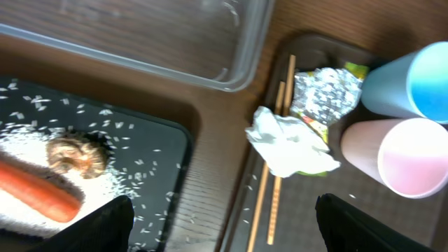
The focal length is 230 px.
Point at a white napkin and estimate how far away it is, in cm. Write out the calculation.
Position in the image: (292, 150)
Endpoints: (261, 106), (310, 174)
Size in pixels = sqrt((310 - 261)**2 + (174 - 106)**2) = 84 px
Actual size ~ 9.8 cm
Distance from the camera = focal length * actual size / size in pixels = 230 * 9.8 / 84 = 26.8 cm
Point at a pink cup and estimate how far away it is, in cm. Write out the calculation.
Position in the image: (395, 148)
Endpoints: (394, 120), (394, 191)
Size in pixels = 191 - 120 = 71 px
Actual size ~ 6.9 cm
Distance from the camera = focal length * actual size / size in pixels = 230 * 6.9 / 71 = 22.4 cm
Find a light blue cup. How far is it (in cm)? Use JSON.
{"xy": [404, 87], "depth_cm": 21.2}
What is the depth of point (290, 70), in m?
0.280
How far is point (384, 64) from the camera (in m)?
0.292
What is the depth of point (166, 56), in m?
0.272
